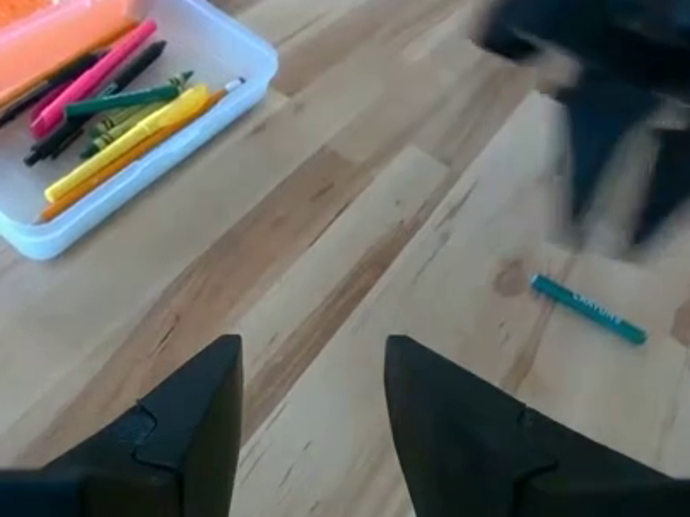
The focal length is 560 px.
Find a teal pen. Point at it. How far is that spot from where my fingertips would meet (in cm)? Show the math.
Where the fingertips would meet: at (321, 365), depth ≈ 11.0 cm
Teal pen: at (588, 307), depth ≈ 34.4 cm
Forward = object depth − fingertip depth = 34.4 − 11.0 = 23.4 cm
Right of the fingertips ≈ 18.9 cm
Down from the fingertips ≈ 0.5 cm
Straight-line distance = √(forward² + right² + down²) = √(23.4² + 18.9² + 0.5²) = 30.1 cm
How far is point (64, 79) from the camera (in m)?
0.368
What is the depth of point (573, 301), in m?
0.345
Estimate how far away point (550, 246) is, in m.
0.372
